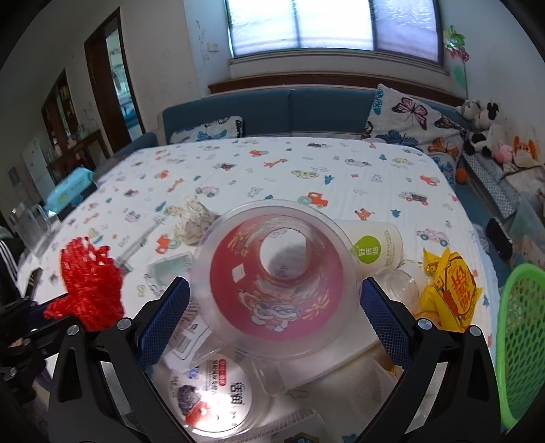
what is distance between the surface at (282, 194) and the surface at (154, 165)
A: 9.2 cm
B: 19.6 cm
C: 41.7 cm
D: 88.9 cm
C
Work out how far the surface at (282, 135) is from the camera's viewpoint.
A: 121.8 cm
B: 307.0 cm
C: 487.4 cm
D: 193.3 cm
A
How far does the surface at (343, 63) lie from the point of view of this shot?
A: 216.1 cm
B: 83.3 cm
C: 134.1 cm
C
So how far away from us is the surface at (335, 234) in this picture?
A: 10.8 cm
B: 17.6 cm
A
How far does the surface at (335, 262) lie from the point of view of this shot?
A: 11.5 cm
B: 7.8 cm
A
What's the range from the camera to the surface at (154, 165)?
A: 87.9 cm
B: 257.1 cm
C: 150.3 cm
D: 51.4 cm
D
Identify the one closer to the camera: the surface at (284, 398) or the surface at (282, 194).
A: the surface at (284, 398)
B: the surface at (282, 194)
A
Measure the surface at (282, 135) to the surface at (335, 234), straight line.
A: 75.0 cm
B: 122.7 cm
B
